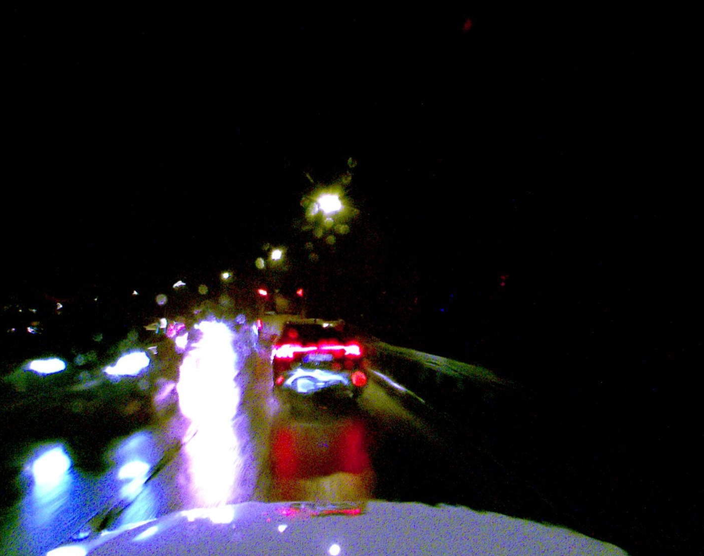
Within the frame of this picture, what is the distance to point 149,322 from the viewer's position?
10.2 m

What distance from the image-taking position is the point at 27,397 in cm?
943

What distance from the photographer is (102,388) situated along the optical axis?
27.1 feet

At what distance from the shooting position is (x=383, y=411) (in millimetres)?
7821

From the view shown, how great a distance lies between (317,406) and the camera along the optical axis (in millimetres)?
7911

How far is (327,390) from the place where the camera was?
8166 mm

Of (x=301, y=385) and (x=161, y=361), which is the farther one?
(x=161, y=361)

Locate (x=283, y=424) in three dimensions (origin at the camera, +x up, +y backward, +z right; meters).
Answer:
(-2.25, -7.40, -1.06)

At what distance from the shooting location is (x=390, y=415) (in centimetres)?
721

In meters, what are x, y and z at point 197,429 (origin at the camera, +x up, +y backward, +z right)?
(-2.12, -6.68, -2.19)

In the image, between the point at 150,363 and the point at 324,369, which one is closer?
the point at 324,369

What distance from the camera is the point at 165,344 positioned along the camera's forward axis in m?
9.12

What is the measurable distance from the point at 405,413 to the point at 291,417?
71.4 inches

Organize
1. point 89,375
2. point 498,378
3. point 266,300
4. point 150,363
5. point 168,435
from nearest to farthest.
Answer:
point 168,435 < point 498,378 < point 89,375 < point 150,363 < point 266,300

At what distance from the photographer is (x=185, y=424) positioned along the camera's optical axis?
22.7ft

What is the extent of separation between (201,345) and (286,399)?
49.6ft

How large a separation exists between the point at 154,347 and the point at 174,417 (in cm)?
204

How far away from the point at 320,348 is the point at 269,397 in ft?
3.88

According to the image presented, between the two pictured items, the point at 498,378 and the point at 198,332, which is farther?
the point at 198,332

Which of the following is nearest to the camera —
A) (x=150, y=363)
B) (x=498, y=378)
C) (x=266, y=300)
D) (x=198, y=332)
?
(x=498, y=378)

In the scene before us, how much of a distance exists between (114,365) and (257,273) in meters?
51.3

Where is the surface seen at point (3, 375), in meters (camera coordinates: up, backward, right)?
(-1.87, -9.08, -6.85)

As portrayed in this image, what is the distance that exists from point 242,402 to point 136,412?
6.08ft
